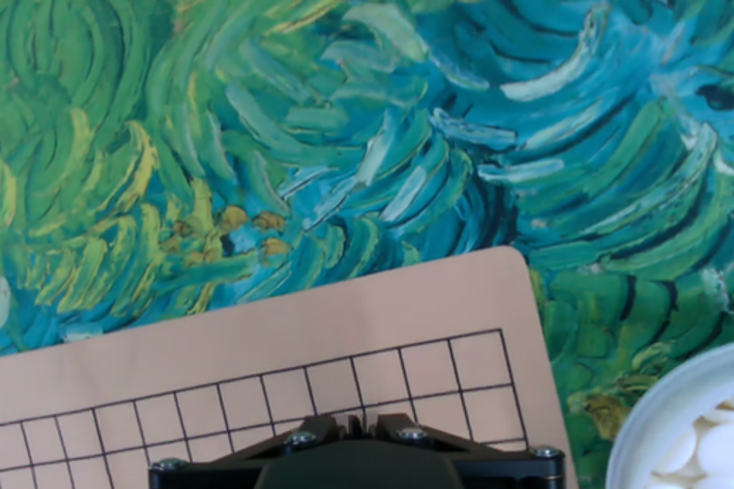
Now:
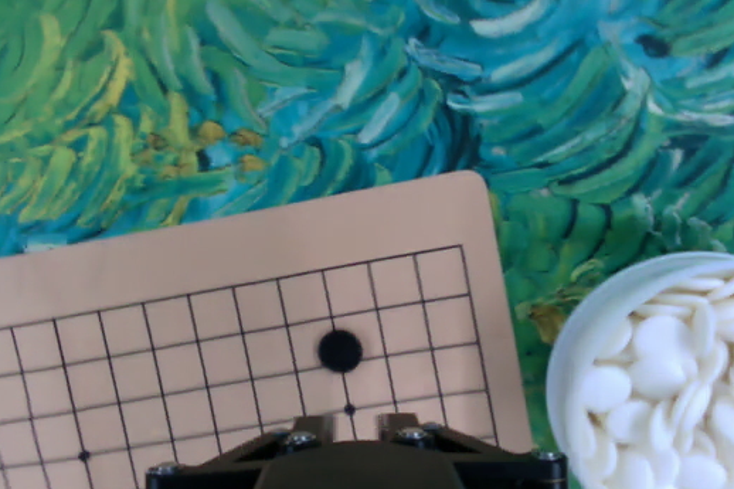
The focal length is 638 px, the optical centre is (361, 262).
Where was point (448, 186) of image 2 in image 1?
[483, 263]
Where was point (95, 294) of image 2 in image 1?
[130, 382]
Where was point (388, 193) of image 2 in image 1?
[418, 272]
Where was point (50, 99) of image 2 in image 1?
[81, 191]
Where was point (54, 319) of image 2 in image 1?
[93, 408]
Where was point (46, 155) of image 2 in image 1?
[79, 246]
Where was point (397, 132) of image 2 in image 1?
[425, 208]
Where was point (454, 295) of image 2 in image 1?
[495, 385]
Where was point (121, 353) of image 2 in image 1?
[155, 443]
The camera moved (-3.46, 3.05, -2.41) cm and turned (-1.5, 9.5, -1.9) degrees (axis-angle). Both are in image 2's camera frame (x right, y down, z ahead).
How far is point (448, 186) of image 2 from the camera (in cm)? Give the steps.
Match in image 1: (483, 263)
Lens distortion: small
Without the rotation = (483, 263) rotated by (1.5, -9.5, 1.9) degrees = (376, 249)
Shift in x = 376 − 448 = -72 px
Pixels from centre = 376 − 361 = 15 px
Depth = (focal length × move right − pixels from centre × move ahead) / shift = (638 × (-3.46) − 15 × (-2.41)) / (-72) = (-2207.48 − (-36.15)) / (-72) = -2171.33 / (-72) = 30.2 cm
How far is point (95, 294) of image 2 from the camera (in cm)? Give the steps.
Match in image 1: (130, 382)
Lens distortion: small
Without the rotation = (130, 382) rotated by (1.5, -9.5, 1.9) degrees = (-1, 363)
Shift in x = -1 − 95 = -96 px
Pixels from centre = -1 − 361 = -362 px
Depth = (focal length × move right − pixels from centre × move ahead) / shift = (638 × (-3.46) − (-362) × (-2.41)) / (-96) = (-2207.48 − 872.42) / (-96) = -3079.9 / (-96) = 32.1 cm
